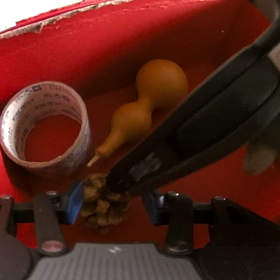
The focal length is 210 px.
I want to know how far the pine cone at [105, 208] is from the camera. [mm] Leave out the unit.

160

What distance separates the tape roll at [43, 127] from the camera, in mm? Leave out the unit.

227

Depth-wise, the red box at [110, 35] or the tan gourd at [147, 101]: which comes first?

red box

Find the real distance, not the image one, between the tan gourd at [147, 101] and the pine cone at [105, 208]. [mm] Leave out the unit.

116

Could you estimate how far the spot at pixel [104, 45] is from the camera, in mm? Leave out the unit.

181

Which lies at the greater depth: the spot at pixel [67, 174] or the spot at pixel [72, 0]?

spot at pixel [72, 0]

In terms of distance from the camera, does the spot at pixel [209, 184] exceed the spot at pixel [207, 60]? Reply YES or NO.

NO

